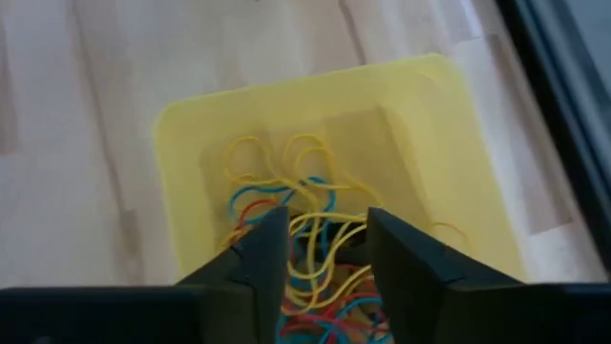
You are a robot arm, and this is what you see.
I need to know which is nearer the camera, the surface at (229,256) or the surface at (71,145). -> surface at (229,256)
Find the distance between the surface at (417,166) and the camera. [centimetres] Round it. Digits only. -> 25
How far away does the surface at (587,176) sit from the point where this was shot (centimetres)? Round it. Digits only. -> 24
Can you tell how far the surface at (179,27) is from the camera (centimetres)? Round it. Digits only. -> 25
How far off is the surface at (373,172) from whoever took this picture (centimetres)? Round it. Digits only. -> 24
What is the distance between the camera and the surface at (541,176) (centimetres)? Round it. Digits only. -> 26
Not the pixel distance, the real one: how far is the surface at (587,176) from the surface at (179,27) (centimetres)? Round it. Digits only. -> 35
